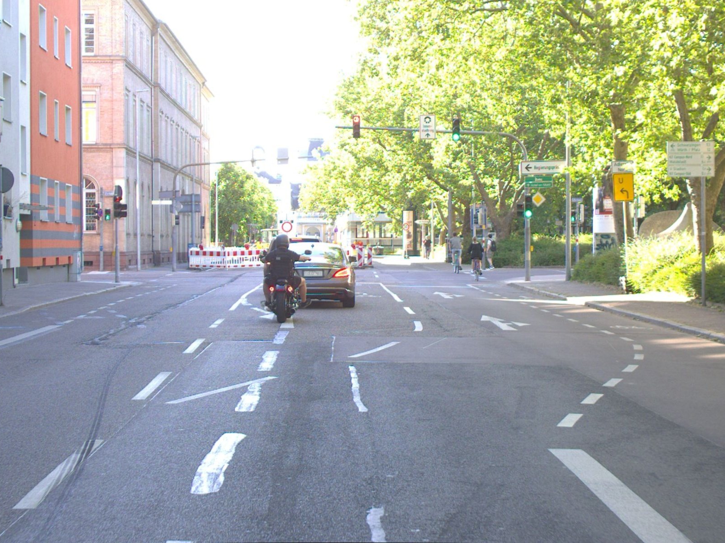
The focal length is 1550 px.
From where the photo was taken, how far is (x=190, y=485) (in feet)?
31.7

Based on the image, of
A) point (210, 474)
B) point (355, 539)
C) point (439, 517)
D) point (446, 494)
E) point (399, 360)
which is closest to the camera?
point (355, 539)

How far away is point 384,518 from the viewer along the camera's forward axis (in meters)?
8.55

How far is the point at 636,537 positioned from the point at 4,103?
1209 inches

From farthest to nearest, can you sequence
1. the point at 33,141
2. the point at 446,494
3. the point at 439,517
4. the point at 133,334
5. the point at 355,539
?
1. the point at 33,141
2. the point at 133,334
3. the point at 446,494
4. the point at 439,517
5. the point at 355,539

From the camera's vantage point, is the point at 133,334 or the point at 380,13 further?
the point at 380,13

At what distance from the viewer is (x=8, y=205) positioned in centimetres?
4254

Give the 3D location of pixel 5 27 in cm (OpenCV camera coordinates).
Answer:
(-870, -591, 3760)

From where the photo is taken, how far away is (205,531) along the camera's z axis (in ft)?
26.7

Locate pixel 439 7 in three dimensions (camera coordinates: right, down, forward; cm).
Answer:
(212, -718, 4257)

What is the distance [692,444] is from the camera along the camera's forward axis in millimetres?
11730

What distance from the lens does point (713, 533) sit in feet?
27.2

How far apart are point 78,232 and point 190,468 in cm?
4400

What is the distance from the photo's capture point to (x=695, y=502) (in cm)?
920

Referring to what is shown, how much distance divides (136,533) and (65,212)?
43740 mm

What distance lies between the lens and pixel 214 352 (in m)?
20.6

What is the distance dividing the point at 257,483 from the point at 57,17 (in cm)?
4265

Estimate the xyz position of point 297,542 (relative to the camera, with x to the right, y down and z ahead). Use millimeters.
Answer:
(-328, 1373, 7894)

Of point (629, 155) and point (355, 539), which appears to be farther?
point (629, 155)

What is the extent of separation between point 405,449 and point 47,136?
38.3m

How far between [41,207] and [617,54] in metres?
17.7

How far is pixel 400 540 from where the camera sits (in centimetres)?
802
